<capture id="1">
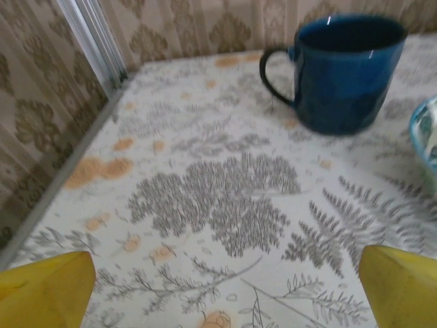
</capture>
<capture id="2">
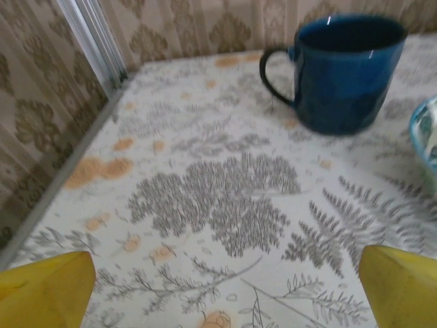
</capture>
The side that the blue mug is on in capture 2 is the right.
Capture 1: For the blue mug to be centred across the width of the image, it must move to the left.
